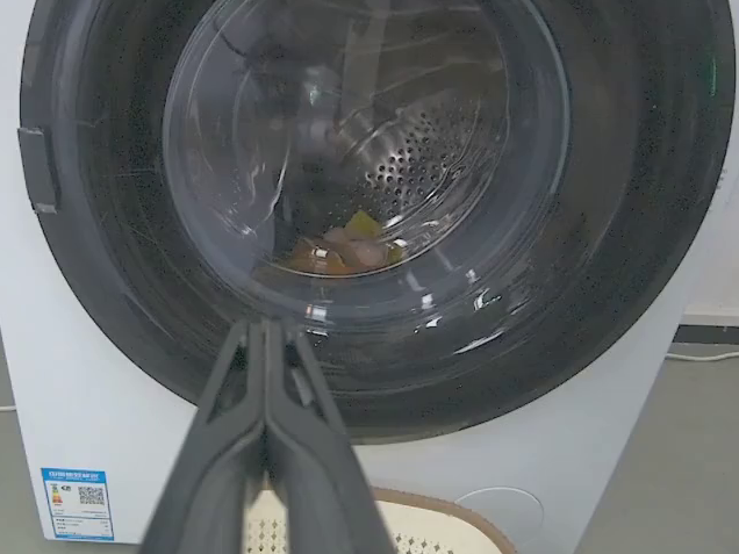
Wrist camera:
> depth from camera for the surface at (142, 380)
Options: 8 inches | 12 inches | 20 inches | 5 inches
20 inches
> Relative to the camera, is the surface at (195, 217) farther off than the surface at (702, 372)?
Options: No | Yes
No
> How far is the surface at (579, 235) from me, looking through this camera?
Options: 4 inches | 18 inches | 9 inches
18 inches
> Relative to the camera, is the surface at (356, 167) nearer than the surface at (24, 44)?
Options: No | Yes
No
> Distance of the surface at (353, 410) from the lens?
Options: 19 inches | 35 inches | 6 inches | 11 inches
19 inches
